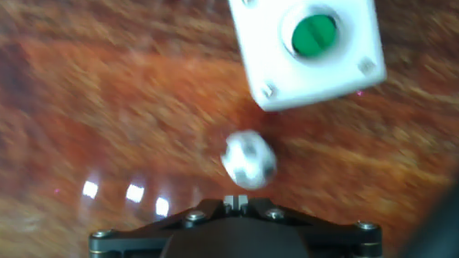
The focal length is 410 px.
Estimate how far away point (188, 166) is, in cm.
30.7
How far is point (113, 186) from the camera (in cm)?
30.8
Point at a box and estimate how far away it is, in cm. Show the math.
Location: (307, 27)
Edges: (239, 45), (374, 12)
Apparent size = sqrt((374 - 239)^2 + (45 - 12)^2) = 139 px
Physical size: about 7.1 cm
Distance from the camera = focal length * physical size / apparent size = 410 * 7.1 / 139 = 20.9 cm
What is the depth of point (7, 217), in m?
0.310
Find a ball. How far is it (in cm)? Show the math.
Location: (248, 158)
Edges: (229, 137), (267, 182)
Apparent size = sqrt((267 - 229)^2 + (182 - 137)^2) = 59 px
Physical size: about 4.3 cm
Distance from the camera = focal length * physical size / apparent size = 410 * 4.3 / 59 = 29.9 cm
